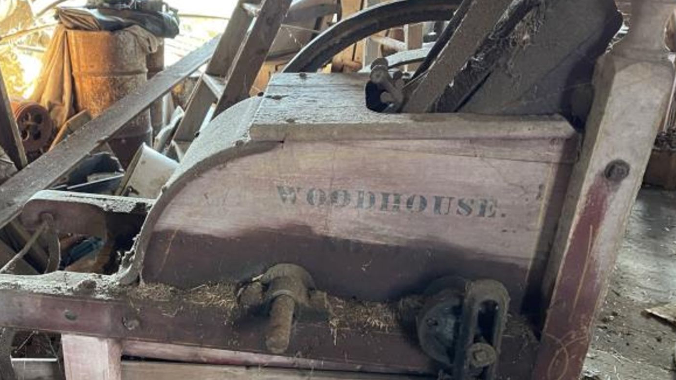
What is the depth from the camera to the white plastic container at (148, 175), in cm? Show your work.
Edge pixels: (151, 147), (125, 195)
True size across the line of sight ~ 22.4 cm
Size in the image = sqrt((151 - 125)**2 + (195 - 147)**2) = 55 px
Focal length ~ 640 px
Depth = focal length * true size / size in the image = 640 * 22.4 / 55 = 260.7 cm
